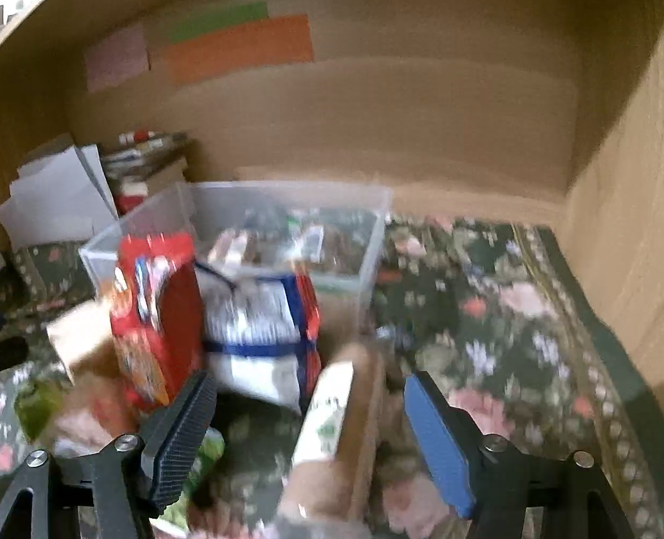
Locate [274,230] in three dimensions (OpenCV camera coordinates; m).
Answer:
(-0.064, -0.044, 0.369)

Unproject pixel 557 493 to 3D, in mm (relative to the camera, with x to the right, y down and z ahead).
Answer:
(57, 52, 53)

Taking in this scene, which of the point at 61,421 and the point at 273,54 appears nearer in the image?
the point at 61,421

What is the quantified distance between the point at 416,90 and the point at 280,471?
37.4 centimetres

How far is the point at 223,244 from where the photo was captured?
324 mm

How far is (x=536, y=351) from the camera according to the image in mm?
212

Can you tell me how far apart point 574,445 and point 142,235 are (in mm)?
413

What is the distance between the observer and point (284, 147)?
400 mm

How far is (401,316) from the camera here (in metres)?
0.258

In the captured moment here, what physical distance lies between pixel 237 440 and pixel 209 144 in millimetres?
386

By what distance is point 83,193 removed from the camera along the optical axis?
0.341m

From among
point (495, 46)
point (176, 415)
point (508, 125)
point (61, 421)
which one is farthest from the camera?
point (508, 125)

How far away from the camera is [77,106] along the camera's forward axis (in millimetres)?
397

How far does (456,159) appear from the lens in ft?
1.179

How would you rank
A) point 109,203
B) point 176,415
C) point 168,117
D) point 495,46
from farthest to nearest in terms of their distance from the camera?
1. point 168,117
2. point 109,203
3. point 495,46
4. point 176,415

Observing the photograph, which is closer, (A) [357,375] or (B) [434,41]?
(A) [357,375]

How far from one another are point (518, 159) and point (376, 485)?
1.205ft

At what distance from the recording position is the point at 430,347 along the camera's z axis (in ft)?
0.750

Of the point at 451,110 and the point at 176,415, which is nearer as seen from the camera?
the point at 176,415

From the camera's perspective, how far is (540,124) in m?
0.303

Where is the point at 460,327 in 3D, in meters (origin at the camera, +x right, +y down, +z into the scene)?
(0.101, 0.043, 0.243)

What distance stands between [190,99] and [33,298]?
0.344 meters

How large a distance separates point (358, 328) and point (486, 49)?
0.326 metres
